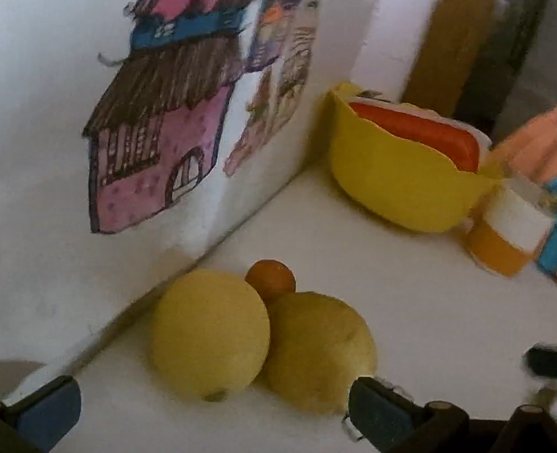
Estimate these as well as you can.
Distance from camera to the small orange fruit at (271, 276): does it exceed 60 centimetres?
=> No
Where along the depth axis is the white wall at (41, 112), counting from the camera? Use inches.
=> I'd estimate 3.7 inches.
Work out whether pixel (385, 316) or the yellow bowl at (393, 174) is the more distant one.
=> The more distant is the yellow bowl at (393, 174).
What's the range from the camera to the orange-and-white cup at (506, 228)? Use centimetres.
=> Close to 41.3 centimetres.
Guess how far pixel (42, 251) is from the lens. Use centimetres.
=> I'd say 11.3 centimetres.
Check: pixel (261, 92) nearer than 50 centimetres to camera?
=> Yes
